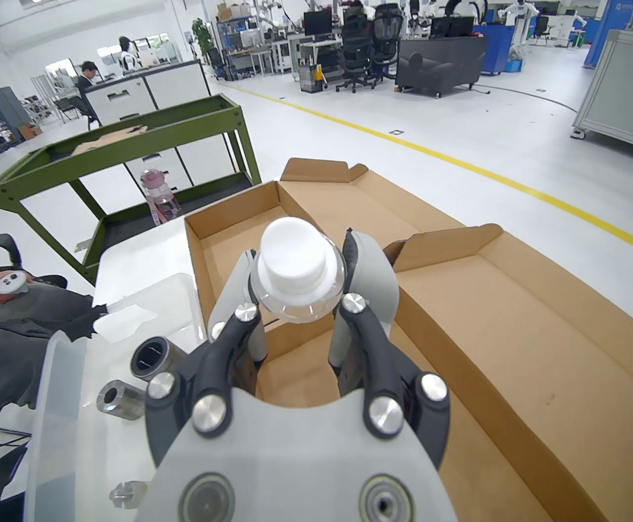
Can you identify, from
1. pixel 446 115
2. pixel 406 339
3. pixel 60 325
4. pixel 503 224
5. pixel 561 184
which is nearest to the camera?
pixel 406 339

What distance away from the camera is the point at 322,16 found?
3.38 m

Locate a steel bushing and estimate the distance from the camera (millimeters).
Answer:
(116,399), 269 millimeters

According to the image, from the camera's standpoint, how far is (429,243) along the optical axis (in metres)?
0.32

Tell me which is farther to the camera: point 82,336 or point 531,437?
point 82,336

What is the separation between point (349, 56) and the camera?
11.487 ft

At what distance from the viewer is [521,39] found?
3922 millimetres

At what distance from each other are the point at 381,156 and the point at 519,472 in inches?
82.19

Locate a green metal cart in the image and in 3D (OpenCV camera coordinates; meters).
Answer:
(123, 149), at (-0.486, -0.269, 0.602)

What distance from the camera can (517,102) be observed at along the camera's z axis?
2602mm

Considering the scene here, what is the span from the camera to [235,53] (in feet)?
16.82

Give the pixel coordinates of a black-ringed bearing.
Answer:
[150,358]

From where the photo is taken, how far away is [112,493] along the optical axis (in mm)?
204

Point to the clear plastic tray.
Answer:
[43,376]

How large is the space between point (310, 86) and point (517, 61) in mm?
3598

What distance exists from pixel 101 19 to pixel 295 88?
4363mm

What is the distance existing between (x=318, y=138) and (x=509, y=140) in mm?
1758

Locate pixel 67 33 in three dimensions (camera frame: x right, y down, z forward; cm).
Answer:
(-486.2, -441.9, 413.5)

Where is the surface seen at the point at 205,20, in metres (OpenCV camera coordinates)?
(-2.304, -5.242, 5.007)

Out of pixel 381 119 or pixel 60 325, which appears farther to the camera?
pixel 381 119

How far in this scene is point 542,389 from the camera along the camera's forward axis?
206mm
